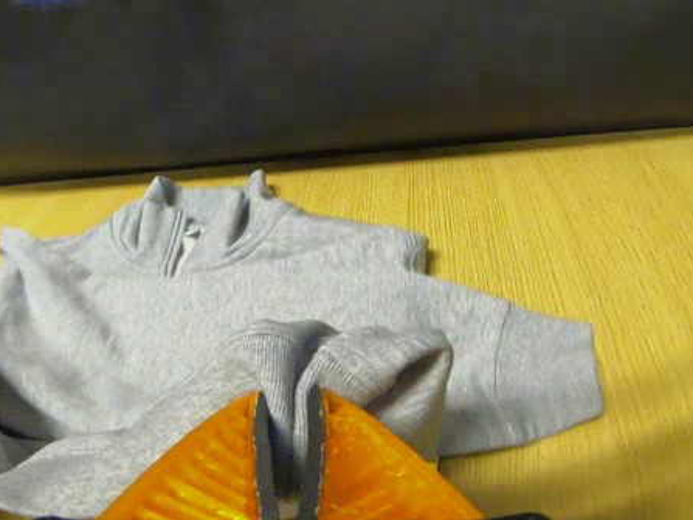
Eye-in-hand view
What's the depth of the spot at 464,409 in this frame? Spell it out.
Twenty-five centimetres.
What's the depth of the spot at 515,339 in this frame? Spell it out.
Twenty-eight centimetres.
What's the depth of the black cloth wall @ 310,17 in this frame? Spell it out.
Thirty-seven centimetres.
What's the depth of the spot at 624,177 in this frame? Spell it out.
Thirty-eight centimetres.
